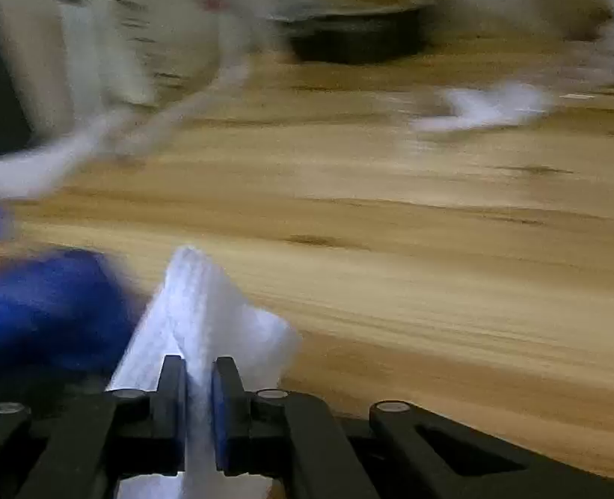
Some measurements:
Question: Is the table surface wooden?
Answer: Yes, it has wood grain.

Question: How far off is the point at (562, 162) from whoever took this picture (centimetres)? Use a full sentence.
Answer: The photo places the point at (562, 162) at a depth of 35.7 cm.

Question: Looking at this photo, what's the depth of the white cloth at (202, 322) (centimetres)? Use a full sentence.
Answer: The scene depth at the white cloth at (202, 322) is 13.9 cm.

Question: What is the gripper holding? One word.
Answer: Cloth

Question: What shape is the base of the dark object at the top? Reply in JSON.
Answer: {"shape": "round"}

